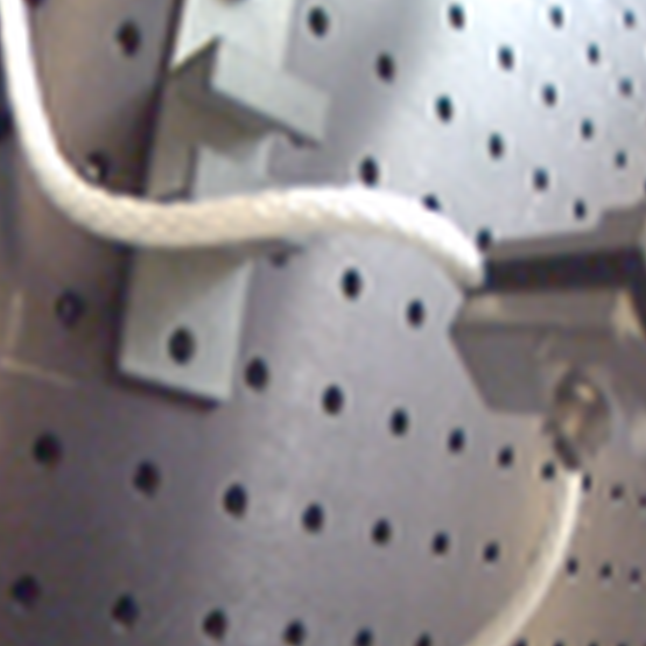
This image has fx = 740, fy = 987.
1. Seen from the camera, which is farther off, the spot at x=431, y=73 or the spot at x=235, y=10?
spot at x=431, y=73
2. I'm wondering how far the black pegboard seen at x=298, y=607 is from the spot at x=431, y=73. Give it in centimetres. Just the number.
12.4
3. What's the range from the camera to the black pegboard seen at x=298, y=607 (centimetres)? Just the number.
19.3
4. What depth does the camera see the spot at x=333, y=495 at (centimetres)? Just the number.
20.0
